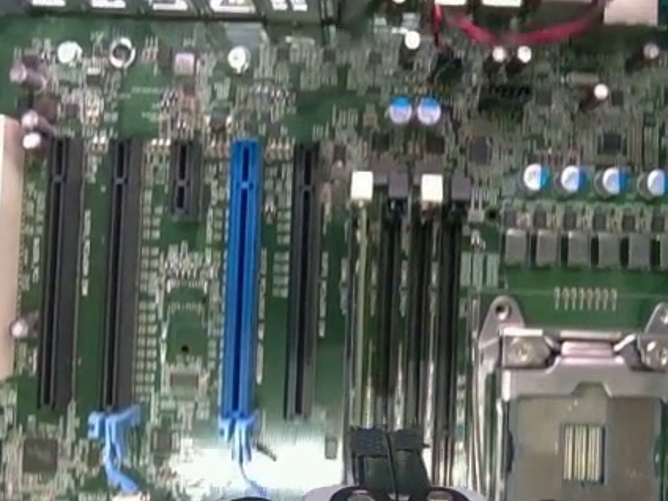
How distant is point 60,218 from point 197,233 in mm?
46

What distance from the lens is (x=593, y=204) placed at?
210mm

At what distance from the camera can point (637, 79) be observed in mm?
209

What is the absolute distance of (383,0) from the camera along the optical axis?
0.688 ft

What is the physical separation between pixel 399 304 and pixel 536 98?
8.5 centimetres

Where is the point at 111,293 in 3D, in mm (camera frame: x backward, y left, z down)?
(-213, 75, 14)

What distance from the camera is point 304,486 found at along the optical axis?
8.41 inches

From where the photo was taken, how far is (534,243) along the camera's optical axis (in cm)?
20.7

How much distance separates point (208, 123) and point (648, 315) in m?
0.164

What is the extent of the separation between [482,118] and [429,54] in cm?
2.9

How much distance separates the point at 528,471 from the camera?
209 mm

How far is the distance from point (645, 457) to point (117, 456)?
0.174 meters

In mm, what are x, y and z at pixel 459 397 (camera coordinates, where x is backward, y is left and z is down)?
(-211, -42, 50)

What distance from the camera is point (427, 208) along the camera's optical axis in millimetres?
198

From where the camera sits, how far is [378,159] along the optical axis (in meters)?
0.212

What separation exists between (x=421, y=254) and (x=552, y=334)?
5.1cm

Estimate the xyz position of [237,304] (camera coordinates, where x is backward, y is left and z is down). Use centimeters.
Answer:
(-20.6, 3.2, 1.8)

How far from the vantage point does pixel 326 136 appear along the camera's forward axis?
212 mm
